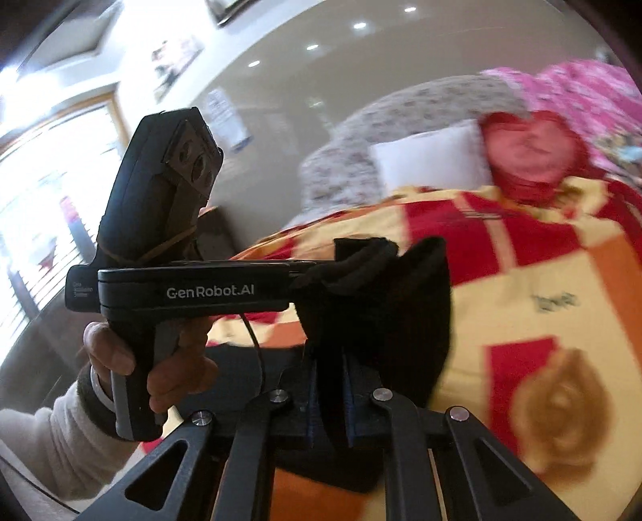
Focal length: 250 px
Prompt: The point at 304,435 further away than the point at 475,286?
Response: no

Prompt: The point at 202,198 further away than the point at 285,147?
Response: no

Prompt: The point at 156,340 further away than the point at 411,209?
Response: no

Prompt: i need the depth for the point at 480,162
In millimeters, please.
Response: 623 mm

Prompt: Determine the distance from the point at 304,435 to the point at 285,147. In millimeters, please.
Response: 1530 mm

